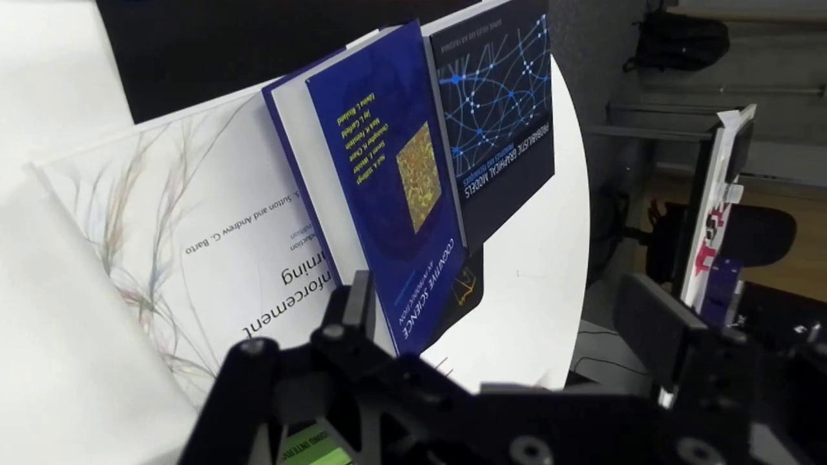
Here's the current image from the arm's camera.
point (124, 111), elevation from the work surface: 0 centimeters
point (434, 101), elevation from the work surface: 4 centimeters
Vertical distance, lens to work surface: 31 centimeters
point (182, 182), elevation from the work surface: 4 centimeters
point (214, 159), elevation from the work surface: 4 centimeters
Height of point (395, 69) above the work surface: 6 centimeters
